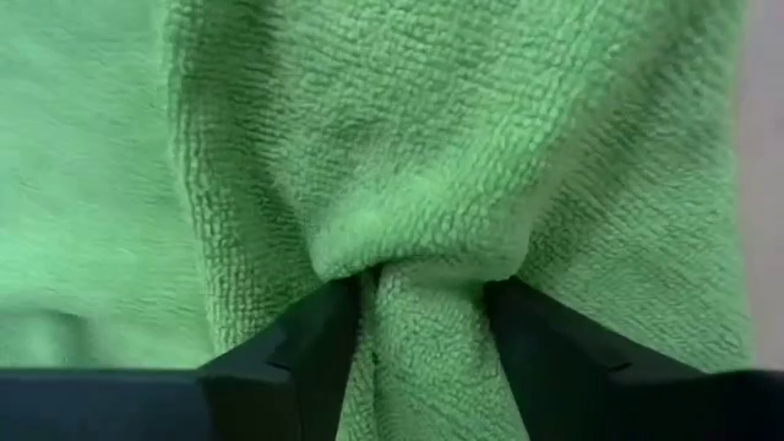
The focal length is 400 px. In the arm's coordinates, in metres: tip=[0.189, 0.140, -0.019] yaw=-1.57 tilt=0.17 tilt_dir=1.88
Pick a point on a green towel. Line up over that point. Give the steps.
Green towel: at (422, 276)
Going straight down, the gripper lands at: (431, 293)
Offset right in the image ≈ -0.002 m
Offset up in the image ≈ 0.009 m
Image right, in the arm's axes = (cos(yaw), sin(yaw)) = (cos(-1.57), sin(-1.57)) = (0.001, -1.000)
Image up, in the arm's axes = (-sin(yaw), cos(yaw)) = (1.000, 0.001)
Move = offset right · image right + offset up · image up = -0.002 · (0.001, -1.000) + 0.009 · (1.000, 0.001) = (0.009, 0.002) m
New position = tip + move = (0.189, 0.140) + (0.009, 0.002) = (0.198, 0.142) m
Length of the move = √(0.009² + 0.002²) = 0.009 m
Lined up already (within 0.02 m)? 0.009 < 0.02, so yes
